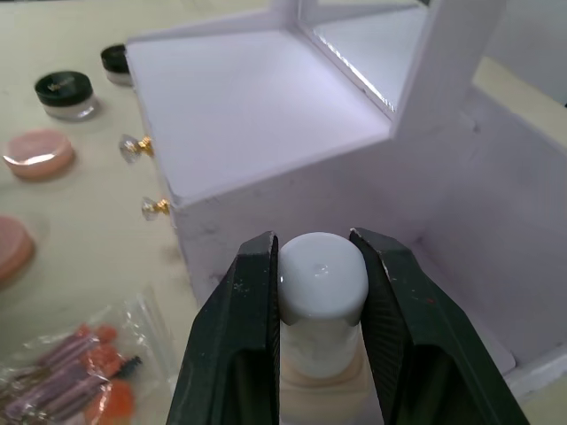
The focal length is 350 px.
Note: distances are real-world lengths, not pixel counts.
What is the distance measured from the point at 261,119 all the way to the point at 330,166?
46mm

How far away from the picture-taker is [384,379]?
7.1 centimetres

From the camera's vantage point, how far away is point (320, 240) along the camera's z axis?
0.295 feet

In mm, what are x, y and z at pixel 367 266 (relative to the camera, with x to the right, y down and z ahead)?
(20, 14, 84)

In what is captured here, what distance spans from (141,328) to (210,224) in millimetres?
112

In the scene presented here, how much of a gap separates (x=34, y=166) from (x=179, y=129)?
20.4cm

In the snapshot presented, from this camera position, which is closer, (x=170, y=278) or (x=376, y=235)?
(x=376, y=235)

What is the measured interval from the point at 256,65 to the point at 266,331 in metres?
0.204

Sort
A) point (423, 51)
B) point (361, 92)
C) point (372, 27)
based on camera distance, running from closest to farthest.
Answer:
point (423, 51) → point (361, 92) → point (372, 27)

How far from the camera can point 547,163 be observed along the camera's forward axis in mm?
170

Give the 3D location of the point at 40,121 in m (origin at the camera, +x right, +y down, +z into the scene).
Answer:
(-0.252, -0.092, 0.355)

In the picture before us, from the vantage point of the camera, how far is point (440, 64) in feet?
0.498

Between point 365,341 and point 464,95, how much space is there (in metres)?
0.149

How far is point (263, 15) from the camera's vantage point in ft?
0.861

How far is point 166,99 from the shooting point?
195 millimetres

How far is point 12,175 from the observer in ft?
0.999

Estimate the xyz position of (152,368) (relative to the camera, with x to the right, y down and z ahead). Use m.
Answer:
(-0.080, 0.097, 0.211)

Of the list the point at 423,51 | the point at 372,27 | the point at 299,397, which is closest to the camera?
the point at 299,397

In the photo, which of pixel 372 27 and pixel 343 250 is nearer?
pixel 343 250

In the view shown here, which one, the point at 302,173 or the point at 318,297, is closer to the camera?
the point at 318,297

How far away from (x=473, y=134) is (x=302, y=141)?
4.19 inches

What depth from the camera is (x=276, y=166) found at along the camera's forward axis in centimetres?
15.9

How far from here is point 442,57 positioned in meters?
0.150
